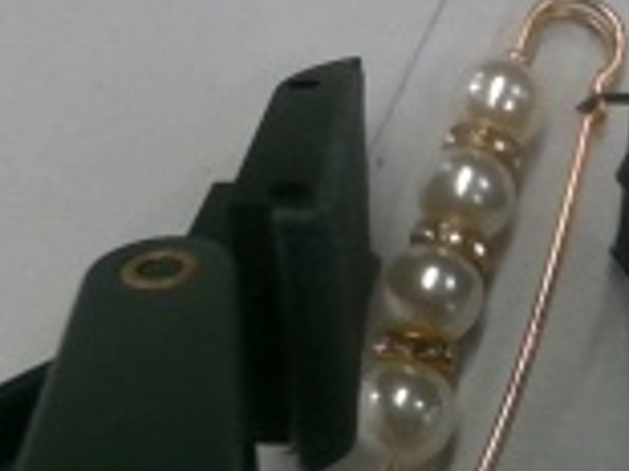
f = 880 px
Input: By how much does the camera's distance to the surface at (95,50) exceed its distance to the surface at (618,452)? Measure in millimeters. No need to be exact.
Output: 20 millimeters.
Input: what is distance of the surface at (367,30) to the camera
Measure in millimeters. No need to be exact.
Output: 120 millimeters.
Input: Does the surface at (257,302) lie farther from the camera than the surface at (38,270)?
Output: Nope.
Input: the depth at the surface at (444,270)? Measure in millimeters. No need to be exact.
Output: 99 millimeters.
Input: How far is the surface at (436,326) from where the picture was taken? Measure in millimeters. No need to be exact.
Output: 99 millimeters.
